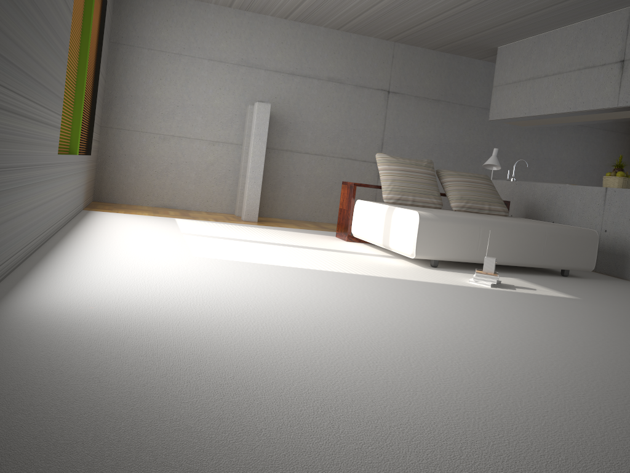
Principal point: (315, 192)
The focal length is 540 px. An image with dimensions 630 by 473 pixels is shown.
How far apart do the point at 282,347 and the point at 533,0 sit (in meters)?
5.89

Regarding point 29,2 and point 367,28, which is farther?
point 367,28

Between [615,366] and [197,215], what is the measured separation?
5957 millimetres

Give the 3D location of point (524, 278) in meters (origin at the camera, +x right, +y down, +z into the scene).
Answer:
(2.00, 0.82, 5.19)

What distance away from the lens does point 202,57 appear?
8237mm

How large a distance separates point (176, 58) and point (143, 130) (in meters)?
1.18

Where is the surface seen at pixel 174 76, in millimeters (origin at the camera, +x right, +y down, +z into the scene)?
(-2102, -1746, 8131)

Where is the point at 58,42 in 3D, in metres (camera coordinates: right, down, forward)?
(-1.74, -1.01, 3.68)

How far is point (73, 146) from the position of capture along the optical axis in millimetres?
5382

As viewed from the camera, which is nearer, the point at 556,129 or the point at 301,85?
the point at 301,85

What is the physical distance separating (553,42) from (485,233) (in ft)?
12.3

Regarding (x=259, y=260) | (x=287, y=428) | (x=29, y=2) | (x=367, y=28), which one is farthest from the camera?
(x=367, y=28)

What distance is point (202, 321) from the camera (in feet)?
8.25

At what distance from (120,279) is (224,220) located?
418 cm

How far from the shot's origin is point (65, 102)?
534cm

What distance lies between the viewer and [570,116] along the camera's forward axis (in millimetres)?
7395

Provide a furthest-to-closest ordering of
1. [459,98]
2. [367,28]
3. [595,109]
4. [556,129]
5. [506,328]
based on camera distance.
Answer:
[556,129] > [459,98] > [367,28] > [595,109] > [506,328]

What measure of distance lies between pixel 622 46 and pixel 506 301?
419cm

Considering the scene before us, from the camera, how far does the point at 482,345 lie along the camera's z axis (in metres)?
2.68

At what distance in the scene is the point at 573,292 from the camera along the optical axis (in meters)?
4.72

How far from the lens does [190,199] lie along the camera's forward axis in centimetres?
832

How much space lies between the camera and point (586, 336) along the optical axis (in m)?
3.13

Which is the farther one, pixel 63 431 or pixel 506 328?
pixel 506 328
